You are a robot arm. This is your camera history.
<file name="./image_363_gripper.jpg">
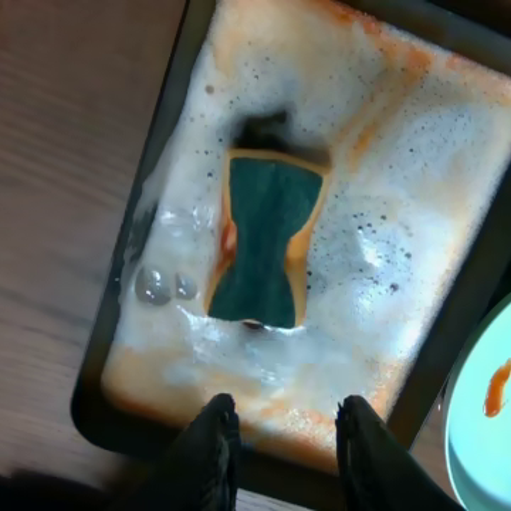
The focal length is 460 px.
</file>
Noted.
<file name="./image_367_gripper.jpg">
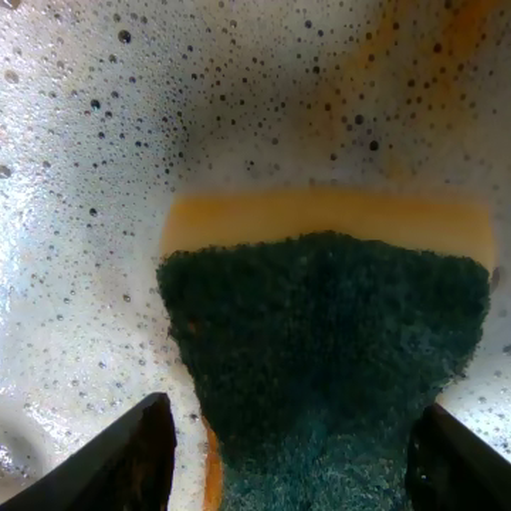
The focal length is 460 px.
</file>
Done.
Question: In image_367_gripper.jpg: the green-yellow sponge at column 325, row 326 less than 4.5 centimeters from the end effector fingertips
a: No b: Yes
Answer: b

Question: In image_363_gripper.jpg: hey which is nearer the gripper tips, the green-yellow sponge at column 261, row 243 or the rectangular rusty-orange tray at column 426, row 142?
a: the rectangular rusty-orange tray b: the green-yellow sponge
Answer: b

